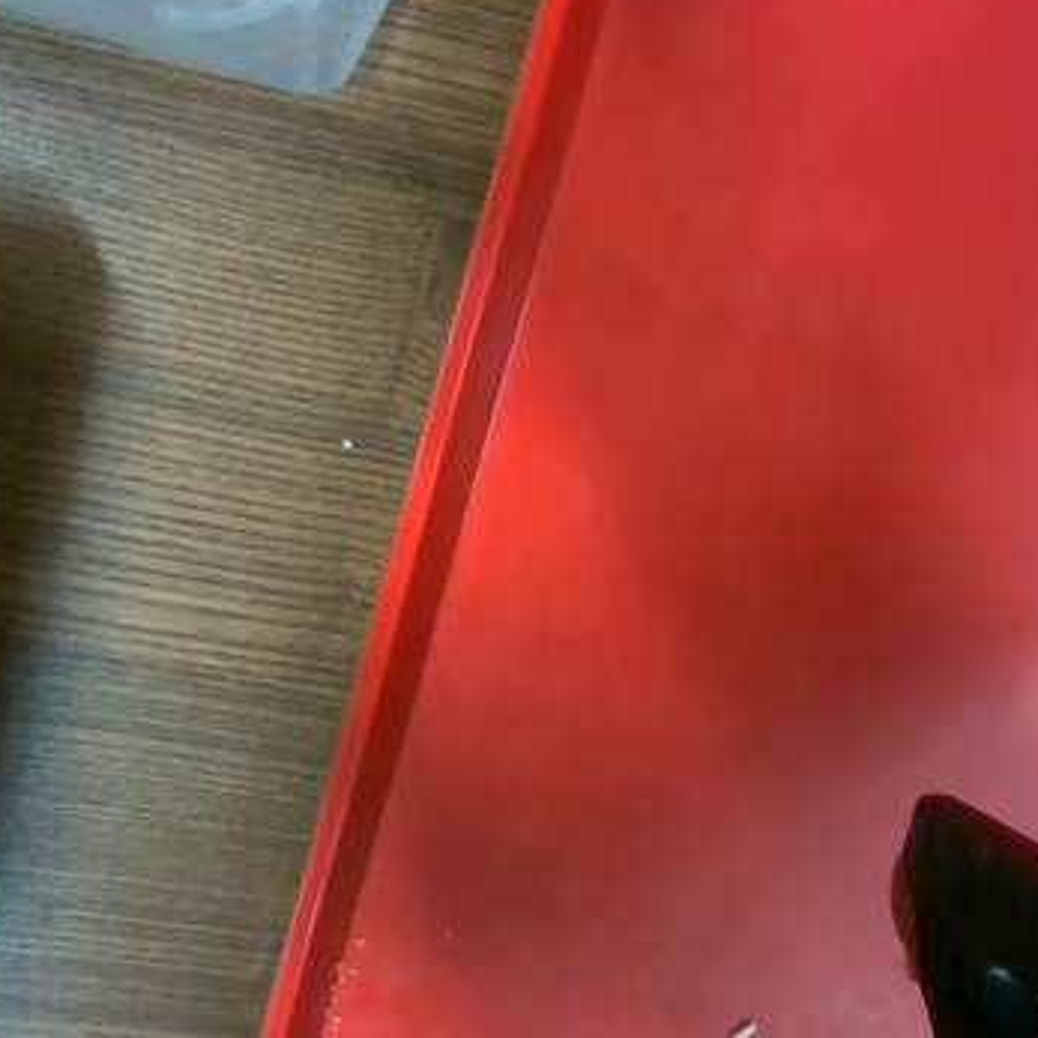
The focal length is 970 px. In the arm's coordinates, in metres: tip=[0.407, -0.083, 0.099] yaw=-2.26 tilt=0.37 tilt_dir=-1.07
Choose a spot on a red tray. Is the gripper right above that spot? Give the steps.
Red tray: pixel (898, 513)
Going straight down, the gripper lands at: (356, 605)
Error right in the picture ≈ 0.119 m
Error up in the picture ≈ 0.019 m
Picture right, in the arm's axes = (cos(yaw), sin(yaw)) = (cos(-2.26), sin(-2.26)) = (-0.636, -0.772)
Picture up, in the arm's axes = (-sin(yaw), cos(yaw)) = (0.772, -0.636)
Move = error right × picture right + error up × picture up = 0.119 × (-0.636, -0.772) + 0.019 × (0.772, -0.636) = (-0.061, -0.104) m
Target = tip + move = (0.407, -0.083) + (-0.061, -0.104) = (0.346, -0.187) m
Distance to move = √((-0.061)² + (-0.104)²) = 0.121 m
Lined up (within 0.02 m)? 0.121 ≥ 0.02, so no
